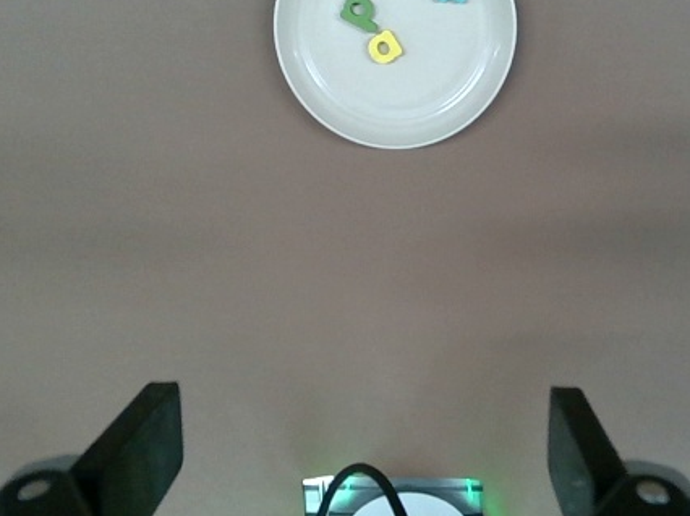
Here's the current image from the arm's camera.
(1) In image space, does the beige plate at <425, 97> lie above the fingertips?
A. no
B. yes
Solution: B
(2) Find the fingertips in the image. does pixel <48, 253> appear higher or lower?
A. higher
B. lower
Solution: A
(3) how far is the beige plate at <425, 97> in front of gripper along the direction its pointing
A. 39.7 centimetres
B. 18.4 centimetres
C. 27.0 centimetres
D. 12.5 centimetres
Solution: A
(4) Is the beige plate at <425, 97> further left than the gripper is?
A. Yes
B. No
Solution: B
